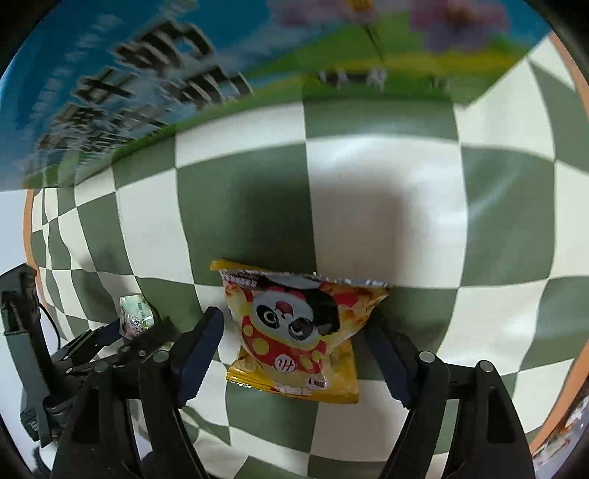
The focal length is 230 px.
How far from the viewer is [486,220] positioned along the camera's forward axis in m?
0.110
